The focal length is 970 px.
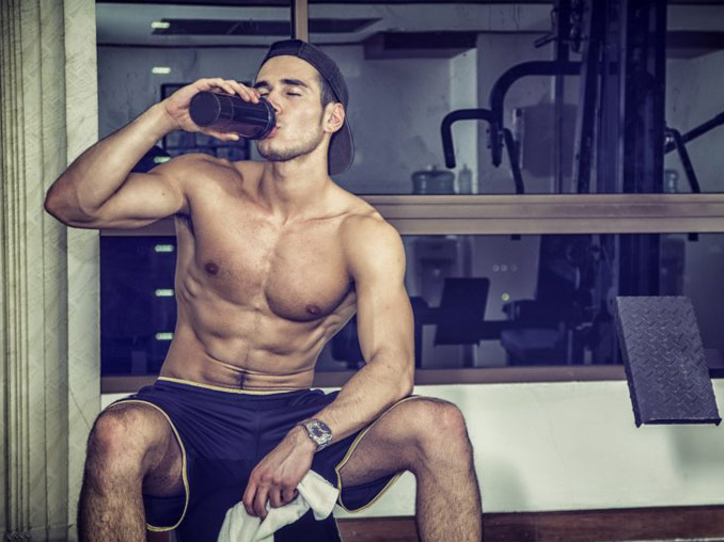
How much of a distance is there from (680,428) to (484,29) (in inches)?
87.0

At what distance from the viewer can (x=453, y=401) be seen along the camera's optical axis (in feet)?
8.86

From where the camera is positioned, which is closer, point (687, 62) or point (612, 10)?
point (612, 10)

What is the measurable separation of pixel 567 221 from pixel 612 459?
692mm

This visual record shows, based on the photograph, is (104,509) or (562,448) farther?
(562,448)

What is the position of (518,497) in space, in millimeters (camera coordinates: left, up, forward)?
(-442, -642, 2747)

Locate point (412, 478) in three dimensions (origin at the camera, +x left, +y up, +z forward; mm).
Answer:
(-142, -580, 2714)

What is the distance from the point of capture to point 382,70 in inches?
187

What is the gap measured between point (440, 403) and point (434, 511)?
214 millimetres

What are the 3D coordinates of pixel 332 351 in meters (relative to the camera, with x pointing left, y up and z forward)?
(0.10, -0.27, 3.28)

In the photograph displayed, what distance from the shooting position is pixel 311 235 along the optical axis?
2196mm

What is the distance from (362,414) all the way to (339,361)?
4.56ft

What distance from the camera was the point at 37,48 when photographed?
252 cm

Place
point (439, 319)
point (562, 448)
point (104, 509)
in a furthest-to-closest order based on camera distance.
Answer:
1. point (439, 319)
2. point (562, 448)
3. point (104, 509)

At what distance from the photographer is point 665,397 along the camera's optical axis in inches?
87.1

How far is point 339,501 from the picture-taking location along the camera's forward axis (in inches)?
79.3

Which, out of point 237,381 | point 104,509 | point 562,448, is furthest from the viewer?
point 562,448

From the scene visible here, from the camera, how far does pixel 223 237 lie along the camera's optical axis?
216 cm

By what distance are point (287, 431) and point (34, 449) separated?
33.8 inches

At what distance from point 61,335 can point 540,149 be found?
9.39ft

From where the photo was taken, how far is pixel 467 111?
304cm

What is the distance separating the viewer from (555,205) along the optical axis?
2716 millimetres
